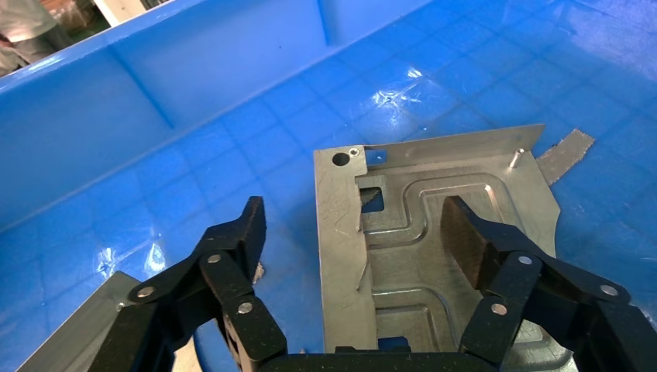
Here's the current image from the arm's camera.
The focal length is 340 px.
Query: I'm checking: the silver stamped bracket seen at [435, 233] further than 90 mm from the camera?
Result: yes
Query: How far away does the point at [65, 184] sit from the point where this was shot in millimeters?
Result: 246 mm
Query: distance camera the point at [411, 275]
Use millimeters.
Result: 162 mm
Query: Please compute the straight-line distance between the silver stamped bracket seen at [435, 233] and the point at [531, 42]. Use millimeters.
Result: 196 mm
Query: How far does the point at [417, 196] lie from the point of view of this shot in millimeters?
Result: 185 mm
Query: Is the distance from the camera to the point at [417, 296] smaller than the distance from the camera to the point at [366, 47]?
Result: yes
Query: Estimate the distance between the camera and the point at [92, 263]. Use millimeters.
Result: 218 mm
Query: i need the depth for the point at [531, 42]
Use millimeters.
Result: 263 mm
